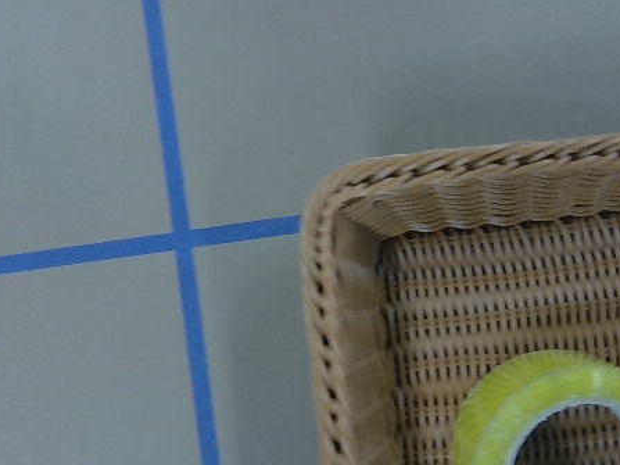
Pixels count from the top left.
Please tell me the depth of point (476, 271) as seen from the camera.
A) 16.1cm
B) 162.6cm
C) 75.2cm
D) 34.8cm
D
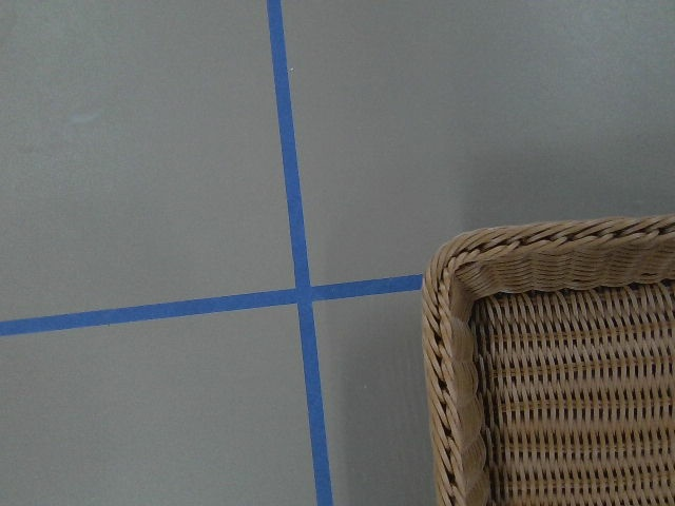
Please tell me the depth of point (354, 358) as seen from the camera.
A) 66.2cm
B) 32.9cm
B
